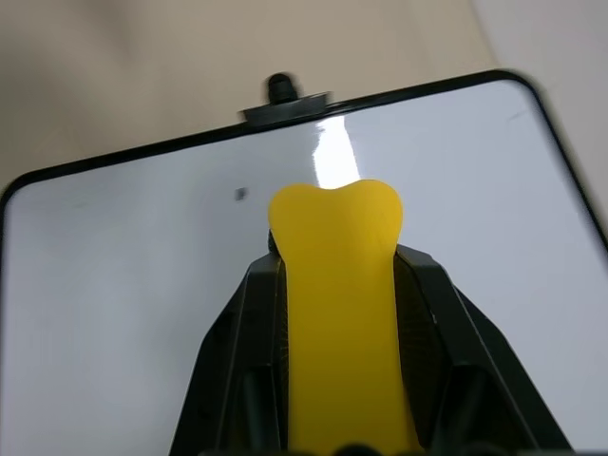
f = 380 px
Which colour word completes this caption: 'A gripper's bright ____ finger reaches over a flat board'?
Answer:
Yellow
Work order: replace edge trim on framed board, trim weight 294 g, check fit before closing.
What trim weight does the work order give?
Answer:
The work order gives a trim weight of 294 g.
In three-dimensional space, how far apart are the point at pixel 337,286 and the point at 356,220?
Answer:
~0.017 m
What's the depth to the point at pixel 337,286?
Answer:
~0.087 m
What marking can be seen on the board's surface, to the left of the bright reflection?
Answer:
A small dark spot
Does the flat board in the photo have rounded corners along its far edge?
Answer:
Yes, it does.
